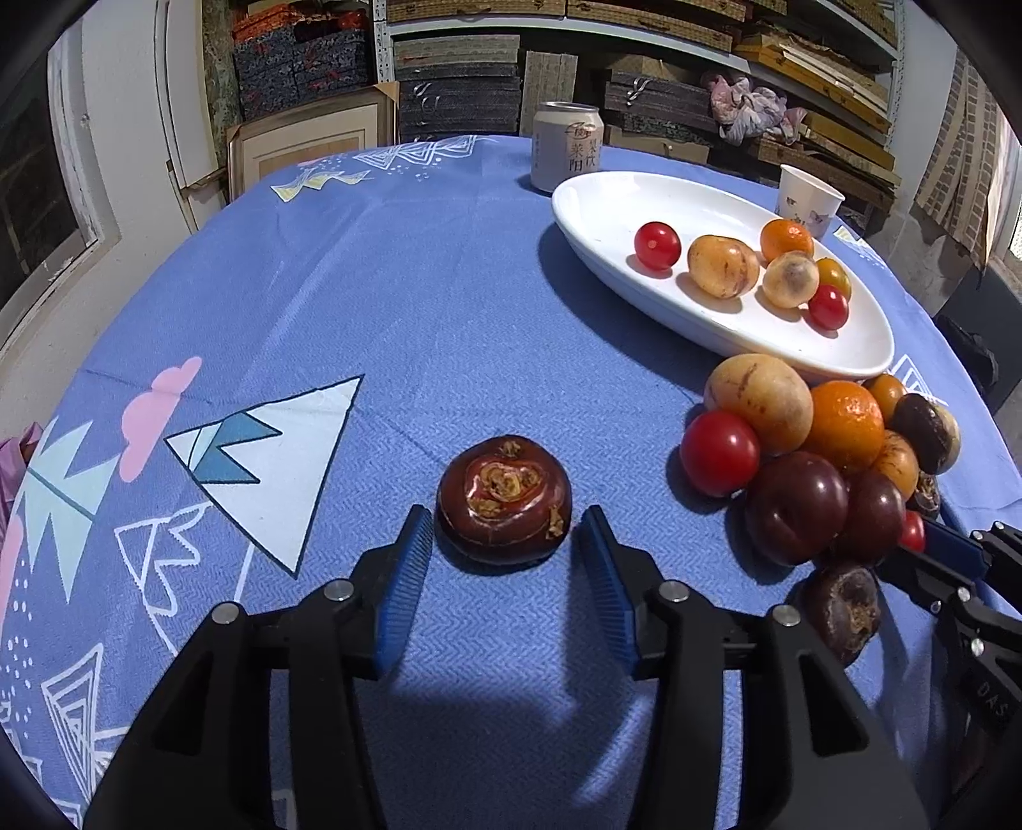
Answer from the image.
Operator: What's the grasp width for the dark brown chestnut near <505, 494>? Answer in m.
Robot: roughly 0.040 m
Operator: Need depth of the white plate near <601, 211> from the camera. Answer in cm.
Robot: roughly 25.2 cm
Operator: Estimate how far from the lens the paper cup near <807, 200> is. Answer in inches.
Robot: roughly 9.3 in
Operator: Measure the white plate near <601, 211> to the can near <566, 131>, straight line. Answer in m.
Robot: roughly 0.096 m
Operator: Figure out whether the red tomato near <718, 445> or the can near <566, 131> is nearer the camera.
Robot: the red tomato
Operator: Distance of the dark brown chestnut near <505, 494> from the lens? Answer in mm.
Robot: roughly 112 mm
